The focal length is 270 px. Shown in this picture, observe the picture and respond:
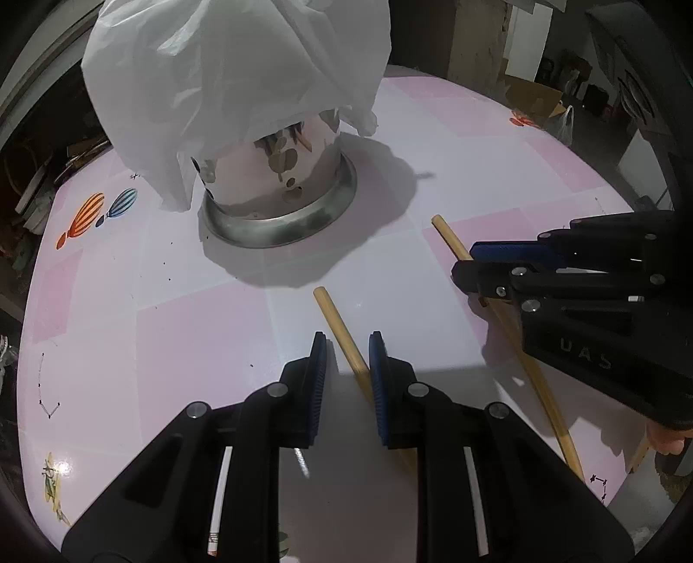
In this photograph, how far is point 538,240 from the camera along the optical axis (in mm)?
114

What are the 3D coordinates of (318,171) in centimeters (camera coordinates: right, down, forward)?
(-1.8, -6.1, 14.7)

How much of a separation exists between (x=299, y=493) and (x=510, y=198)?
24.8cm

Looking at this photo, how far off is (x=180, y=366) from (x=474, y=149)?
11.66 inches

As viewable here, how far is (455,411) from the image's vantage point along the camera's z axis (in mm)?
66

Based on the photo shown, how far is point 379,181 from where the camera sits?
190 mm

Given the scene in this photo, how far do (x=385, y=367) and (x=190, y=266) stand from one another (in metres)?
0.14

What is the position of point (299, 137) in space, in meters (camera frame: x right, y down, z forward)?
(-0.024, -0.068, 0.118)

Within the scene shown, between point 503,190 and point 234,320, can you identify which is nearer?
point 234,320

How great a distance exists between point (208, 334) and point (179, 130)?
4.29 inches

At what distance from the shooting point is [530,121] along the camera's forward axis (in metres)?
0.28

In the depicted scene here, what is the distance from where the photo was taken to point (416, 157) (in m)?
0.21

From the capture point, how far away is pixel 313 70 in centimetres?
7.2

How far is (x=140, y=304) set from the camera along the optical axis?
14.0 centimetres

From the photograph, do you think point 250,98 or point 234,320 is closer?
point 250,98

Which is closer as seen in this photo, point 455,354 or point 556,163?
point 455,354

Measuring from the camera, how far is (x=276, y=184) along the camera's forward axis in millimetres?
134

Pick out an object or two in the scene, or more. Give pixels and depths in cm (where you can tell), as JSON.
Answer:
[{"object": "small plastic bag", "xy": [565, 124]}, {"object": "pink-and-white checked tablecloth", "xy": [208, 321], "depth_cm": 13.6}, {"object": "cardboard box", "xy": [535, 98], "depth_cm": 59.5}]
